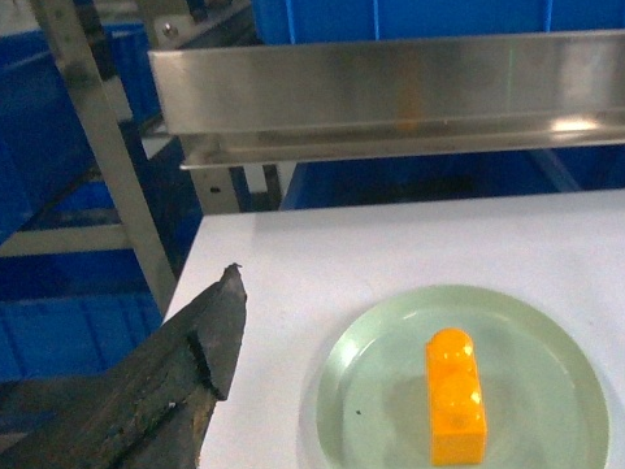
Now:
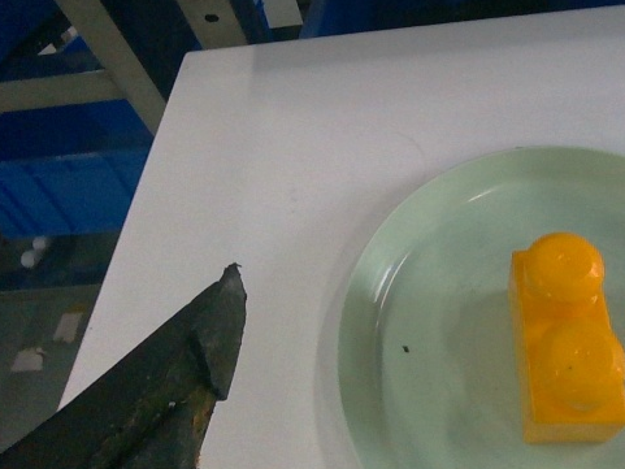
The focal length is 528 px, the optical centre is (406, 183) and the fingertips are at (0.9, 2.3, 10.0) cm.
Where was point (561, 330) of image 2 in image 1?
[449, 378]
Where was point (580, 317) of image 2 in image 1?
[460, 371]
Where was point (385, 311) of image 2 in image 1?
[345, 389]
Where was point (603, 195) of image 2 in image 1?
[485, 316]
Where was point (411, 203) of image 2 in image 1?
[364, 319]
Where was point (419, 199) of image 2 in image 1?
[369, 316]
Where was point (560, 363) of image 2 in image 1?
[447, 396]
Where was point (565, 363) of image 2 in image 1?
[450, 395]
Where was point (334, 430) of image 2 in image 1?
[309, 464]
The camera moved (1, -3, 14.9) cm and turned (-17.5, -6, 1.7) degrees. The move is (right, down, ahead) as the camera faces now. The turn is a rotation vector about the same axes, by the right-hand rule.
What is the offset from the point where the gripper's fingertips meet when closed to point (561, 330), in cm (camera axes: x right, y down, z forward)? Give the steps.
Same point in image 1: (449, 378)
Lens distortion: small
Without the rotation = (449, 378) rotated by (17.5, 6, -1.7) degrees = (505, 208)
Shift in y = 208 - 330 = -122 px
Pixels from centre = 208 - 183 = 25 px
Depth = (focal length * move down - pixels from centre * move ahead) / shift = (528 * (-3) - 25 * 14.9) / (-122) = (-1584 - 372.5) / (-122) = -1956.5 / (-122) = 16.0 cm
Right of the camera = (x - centre x) * depth / focal length = (561 - 406) * 16.0 / 528 = 4.7 cm
Down from the camera = (y - centre y) * depth / focal length = (330 - 183) * 16.0 / 528 = 4.5 cm
From the fingertips = (right, down, depth) - fingertips = (4.7, 4.5, 16.0) - (0.9, 2.3, 10.0) = (3.8, 2.2, 6.0) cm
Would closing now pinch that exact spot? no
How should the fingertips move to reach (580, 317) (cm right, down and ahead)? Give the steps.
Same point in image 1: (460, 371)
Lens distortion: small
Without the rotation = (460, 371) rotated by (17.5, 6, -1.7) degrees = (515, 201)
Shift in y = 201 - 317 = -116 px
Pixels from centre = 201 - 183 = 18 px
Depth = (focal length * move down - pixels from centre * move ahead) / shift = (528 * (-3) - 18 * 14.9) / (-116) = (-1584 - 268.2) / (-116) = -1852.2 / (-116) = 16.0 cm
Right of the camera = (x - centre x) * depth / focal length = (580 - 406) * 16.0 / 528 = 5.3 cm
Down from the camera = (y - centre y) * depth / focal length = (317 - 183) * 16.0 / 528 = 4.1 cm
From the fingertips = (right, down, depth) - fingertips = (5.3, 4.1, 16.0) - (0.9, 2.3, 10.0) = (4.4, 1.8, 6.0) cm
Would closing now pinch that exact spot? no
